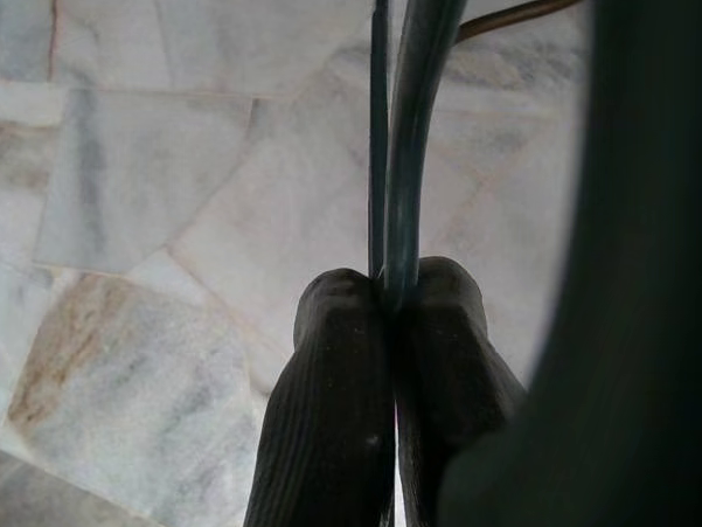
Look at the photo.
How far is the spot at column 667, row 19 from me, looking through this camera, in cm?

approx. 12.4 centimeters

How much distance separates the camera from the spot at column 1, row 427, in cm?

approx. 76.7 centimeters

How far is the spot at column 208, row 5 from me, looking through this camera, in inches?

approx. 31.9 inches

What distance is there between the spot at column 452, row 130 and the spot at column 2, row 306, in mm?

approx. 800 millimeters

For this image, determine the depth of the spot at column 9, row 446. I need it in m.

approx. 0.761 meters

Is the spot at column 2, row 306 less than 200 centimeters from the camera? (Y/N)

Y

